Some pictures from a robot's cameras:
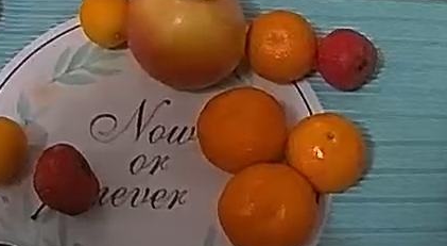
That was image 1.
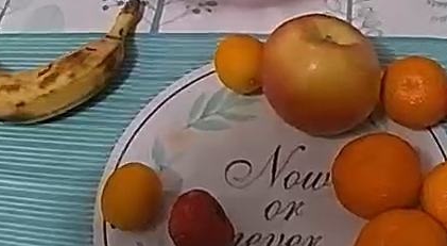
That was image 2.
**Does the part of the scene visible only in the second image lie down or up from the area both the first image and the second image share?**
up

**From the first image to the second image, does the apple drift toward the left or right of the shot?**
right

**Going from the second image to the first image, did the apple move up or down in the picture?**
up

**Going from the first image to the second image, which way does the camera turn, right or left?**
left

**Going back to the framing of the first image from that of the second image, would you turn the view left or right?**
right

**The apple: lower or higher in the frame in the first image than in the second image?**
higher

